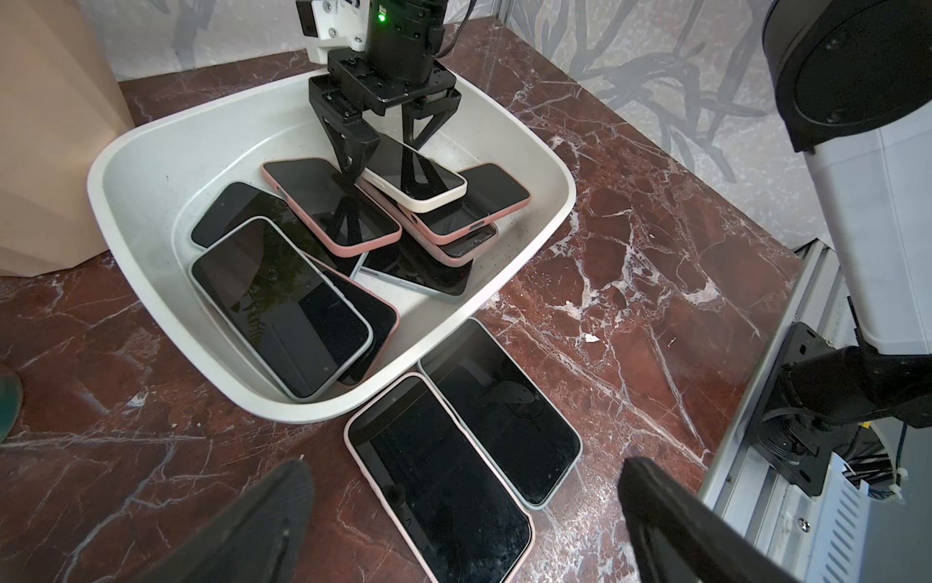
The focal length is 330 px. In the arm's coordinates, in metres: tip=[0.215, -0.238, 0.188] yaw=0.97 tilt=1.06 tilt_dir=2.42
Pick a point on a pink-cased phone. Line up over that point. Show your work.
Pink-cased phone: at (516, 561)
Spot straight below the gripper: (413, 501)
Offset right in the picture ≈ 0.075 m
Offset up in the picture ≈ -0.033 m
Picture right, in the arm's axes = (cos(yaw), sin(yaw)) = (cos(0.97), sin(0.97)) = (0.565, 0.825)
Picture up, in the arm's axes = (-sin(yaw), cos(yaw)) = (-0.825, 0.565)
Move = offset right · picture right + offset up · picture up = 0.075 · (0.565, 0.825) + (-0.033) · (-0.825, 0.565) = (0.070, 0.043) m
Target = tip + move = (0.215, -0.238) + (0.070, 0.043) = (0.285, -0.195) m
Length of the move = √(0.070² + 0.043²) = 0.082 m
Lined up to begin with (within 0.02 m)? 0.082 ≥ 0.02, so no
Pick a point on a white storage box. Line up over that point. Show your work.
White storage box: at (160, 175)
Spot straight below the gripper: (413, 501)
Offset right in the picture ≈ -0.232 m
Offset up in the picture ≈ 0.215 m
Picture right, in the arm's axes = (cos(yaw), sin(yaw)) = (cos(0.97), sin(0.97)) = (0.565, 0.825)
Picture up, in the arm's axes = (-sin(yaw), cos(yaw)) = (-0.825, 0.565)
Move = offset right · picture right + offset up · picture up = -0.232 · (0.565, 0.825) + 0.215 · (-0.825, 0.565) = (-0.308, -0.070) m
Target = tip + move = (0.215, -0.238) + (-0.308, -0.070) = (-0.093, -0.308) m
Length of the move = √((-0.308)² + (-0.070)²) = 0.316 m
Lined up to begin with (within 0.02 m)? 0.316 ≥ 0.02, so no
